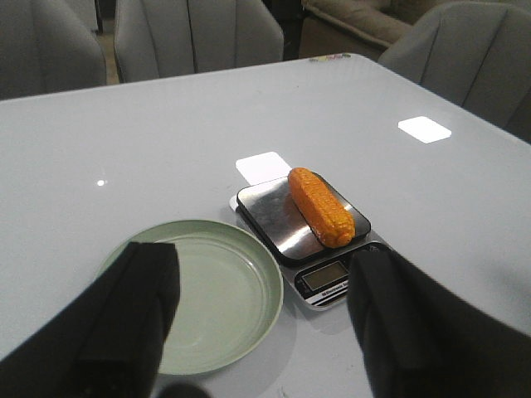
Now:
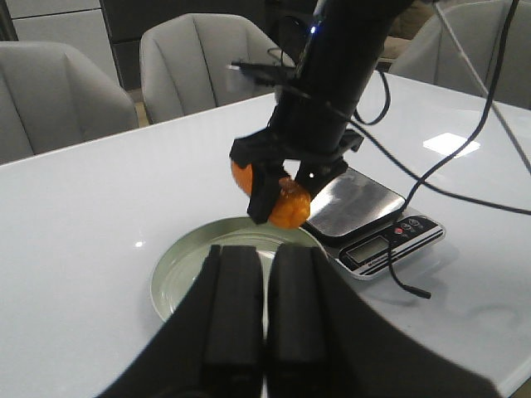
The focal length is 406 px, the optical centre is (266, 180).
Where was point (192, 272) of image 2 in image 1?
hidden
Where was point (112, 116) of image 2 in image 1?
[78, 64]
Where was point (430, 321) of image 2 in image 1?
hidden
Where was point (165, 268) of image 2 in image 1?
hidden
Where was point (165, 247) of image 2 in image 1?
[114, 240]
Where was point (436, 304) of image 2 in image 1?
hidden
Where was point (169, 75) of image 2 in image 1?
[147, 26]
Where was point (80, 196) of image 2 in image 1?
[28, 162]
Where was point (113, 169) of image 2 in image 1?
[69, 134]
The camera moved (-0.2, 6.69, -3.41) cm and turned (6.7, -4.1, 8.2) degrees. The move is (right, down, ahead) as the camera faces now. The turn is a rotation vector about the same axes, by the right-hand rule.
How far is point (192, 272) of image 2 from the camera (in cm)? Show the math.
In image 1: hidden, so can't triangulate
Depth ≈ 47.3 cm
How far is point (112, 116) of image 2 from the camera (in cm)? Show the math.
In image 1: (78, 64)
Lens distortion: small
Corrected for the turn = (78, 64) rotated by (-6.7, 4.1, -8.2) degrees = (105, 141)
Shift in y = 141 − 116 = 25 px
Pixels from centre = 141 − 180 = -39 px
Depth = (focal length × move down − pixels from centre × move ahead) / shift = (406 × 6.69 − (-39) × (-3.41)) / 25 = (2716.14 − 132.99) / 25 = 2583.15 / 25 = 103.3 cm
